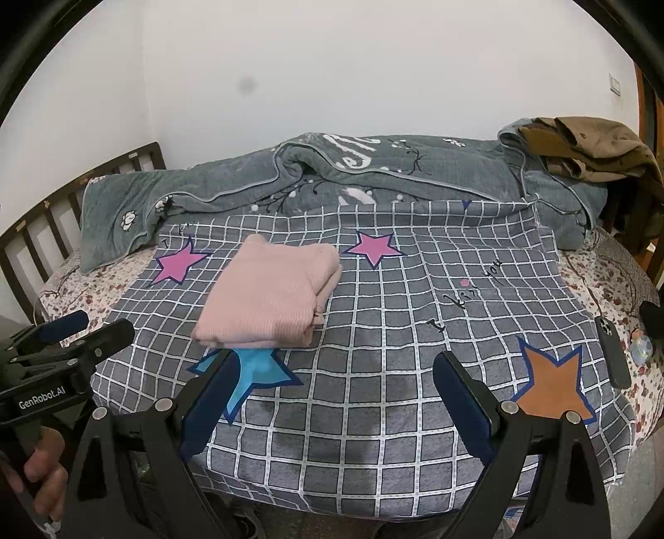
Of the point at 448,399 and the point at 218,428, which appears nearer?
the point at 448,399

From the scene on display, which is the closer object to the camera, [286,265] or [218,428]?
[218,428]

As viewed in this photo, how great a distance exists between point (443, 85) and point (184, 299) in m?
1.020

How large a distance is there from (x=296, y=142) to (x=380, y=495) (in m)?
0.724

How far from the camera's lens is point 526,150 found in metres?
0.471

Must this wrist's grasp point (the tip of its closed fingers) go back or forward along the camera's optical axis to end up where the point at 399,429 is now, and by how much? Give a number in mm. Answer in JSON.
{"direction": "forward", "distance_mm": 112}

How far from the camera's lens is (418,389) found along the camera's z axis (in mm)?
267

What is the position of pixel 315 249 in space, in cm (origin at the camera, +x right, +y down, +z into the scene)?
(-4.0, -5.9, 45.5)

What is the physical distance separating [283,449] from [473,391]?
0.248 meters

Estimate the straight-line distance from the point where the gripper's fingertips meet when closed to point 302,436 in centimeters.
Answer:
18.5

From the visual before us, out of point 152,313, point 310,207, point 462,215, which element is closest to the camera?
point 152,313

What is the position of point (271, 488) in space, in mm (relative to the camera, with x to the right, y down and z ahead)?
(-75, 236, 214)

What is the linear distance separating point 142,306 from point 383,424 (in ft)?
1.648

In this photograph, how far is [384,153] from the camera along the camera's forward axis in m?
0.644

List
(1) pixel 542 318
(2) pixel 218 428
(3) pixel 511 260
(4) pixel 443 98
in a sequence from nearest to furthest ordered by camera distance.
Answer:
(2) pixel 218 428, (1) pixel 542 318, (3) pixel 511 260, (4) pixel 443 98

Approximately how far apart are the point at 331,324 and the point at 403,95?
838 mm

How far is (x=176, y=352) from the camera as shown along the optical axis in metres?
0.334

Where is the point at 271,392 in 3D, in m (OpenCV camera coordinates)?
(-0.080, 0.133, 0.282)

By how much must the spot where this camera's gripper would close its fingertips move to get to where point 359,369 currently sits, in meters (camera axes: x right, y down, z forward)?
(0.025, 0.069, 0.169)

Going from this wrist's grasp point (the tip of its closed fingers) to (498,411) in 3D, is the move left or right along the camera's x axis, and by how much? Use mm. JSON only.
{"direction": "right", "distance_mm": 52}

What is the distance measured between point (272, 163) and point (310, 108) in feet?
1.210

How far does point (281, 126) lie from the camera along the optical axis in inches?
33.76

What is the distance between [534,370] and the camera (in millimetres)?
242

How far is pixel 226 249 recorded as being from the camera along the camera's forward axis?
22.43 inches

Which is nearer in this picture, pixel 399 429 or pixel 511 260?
pixel 399 429

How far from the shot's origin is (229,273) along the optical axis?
0.402 meters

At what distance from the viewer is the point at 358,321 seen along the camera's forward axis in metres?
0.361
